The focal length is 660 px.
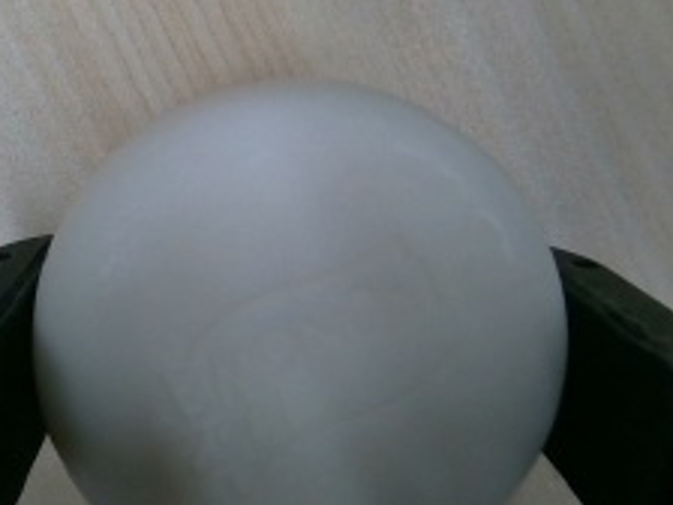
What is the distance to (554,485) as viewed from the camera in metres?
0.129

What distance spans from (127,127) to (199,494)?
0.058 m

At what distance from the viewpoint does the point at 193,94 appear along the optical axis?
0.101 meters

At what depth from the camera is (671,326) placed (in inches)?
3.07

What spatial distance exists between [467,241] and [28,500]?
0.090 m

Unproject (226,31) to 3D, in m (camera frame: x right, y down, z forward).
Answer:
(-0.017, -0.035, 0.100)

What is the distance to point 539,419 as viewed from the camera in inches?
3.08

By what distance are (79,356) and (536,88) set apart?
83mm

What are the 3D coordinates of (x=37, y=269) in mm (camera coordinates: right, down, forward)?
(-38, 2, 78)

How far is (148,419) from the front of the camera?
2.60 inches

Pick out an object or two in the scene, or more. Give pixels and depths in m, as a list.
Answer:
- white ball (298, 344): 0.066 m

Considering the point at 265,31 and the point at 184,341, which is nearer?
the point at 184,341

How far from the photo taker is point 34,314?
0.233 feet

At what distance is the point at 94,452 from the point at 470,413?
0.132 feet

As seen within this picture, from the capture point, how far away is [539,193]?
0.116 meters

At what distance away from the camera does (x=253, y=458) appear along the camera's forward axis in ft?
0.221

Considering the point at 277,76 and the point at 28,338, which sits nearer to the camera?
the point at 28,338
